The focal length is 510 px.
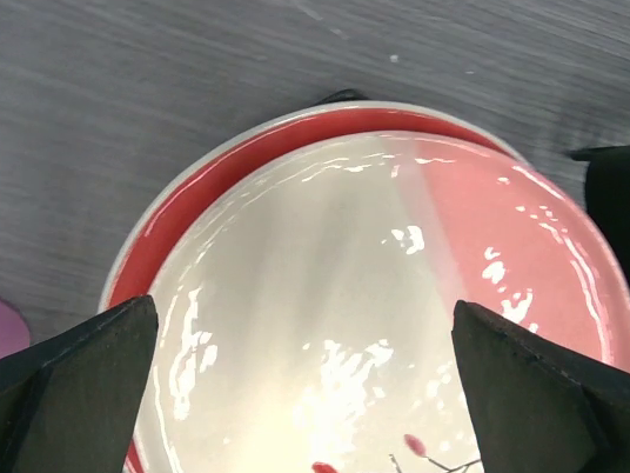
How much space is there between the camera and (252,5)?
22.0 centimetres

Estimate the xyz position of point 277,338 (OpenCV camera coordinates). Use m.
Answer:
(-0.015, 0.040, 0.198)

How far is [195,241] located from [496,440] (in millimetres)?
121

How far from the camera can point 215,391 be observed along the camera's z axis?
20.0cm

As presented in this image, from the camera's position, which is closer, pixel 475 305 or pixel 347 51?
pixel 475 305

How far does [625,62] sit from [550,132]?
0.049 metres

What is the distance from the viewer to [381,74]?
0.232 meters

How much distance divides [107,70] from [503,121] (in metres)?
0.181

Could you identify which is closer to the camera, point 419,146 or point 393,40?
point 419,146

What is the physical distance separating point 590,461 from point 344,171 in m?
0.136

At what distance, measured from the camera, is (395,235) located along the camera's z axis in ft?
0.656

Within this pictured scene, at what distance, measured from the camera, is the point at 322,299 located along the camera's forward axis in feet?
0.652

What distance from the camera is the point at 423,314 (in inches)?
8.07

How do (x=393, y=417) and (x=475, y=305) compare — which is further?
(x=393, y=417)

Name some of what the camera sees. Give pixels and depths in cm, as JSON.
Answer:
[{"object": "pink plate", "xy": [377, 317], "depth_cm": 20.3}]

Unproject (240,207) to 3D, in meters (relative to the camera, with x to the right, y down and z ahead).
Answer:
(-0.027, -0.010, 0.185)

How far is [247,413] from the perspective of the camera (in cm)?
20.3

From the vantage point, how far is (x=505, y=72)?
239 mm
